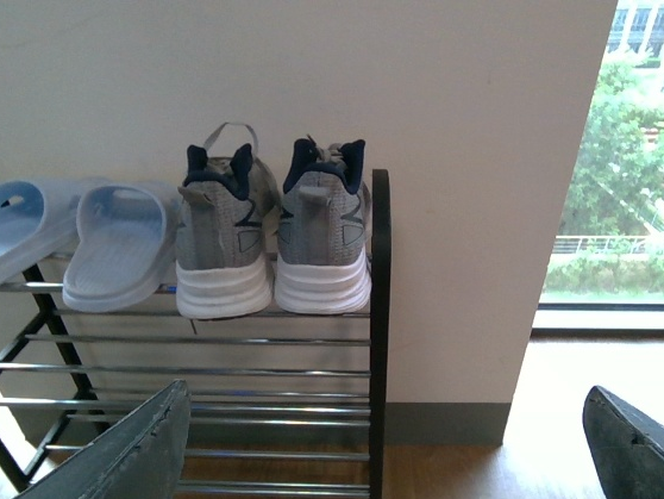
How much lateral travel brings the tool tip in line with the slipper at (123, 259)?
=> 8.1 inches to the left.
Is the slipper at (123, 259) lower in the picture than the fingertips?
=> No.
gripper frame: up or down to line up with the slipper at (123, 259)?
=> Down.
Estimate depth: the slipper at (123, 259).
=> Approx. 16.2 inches.
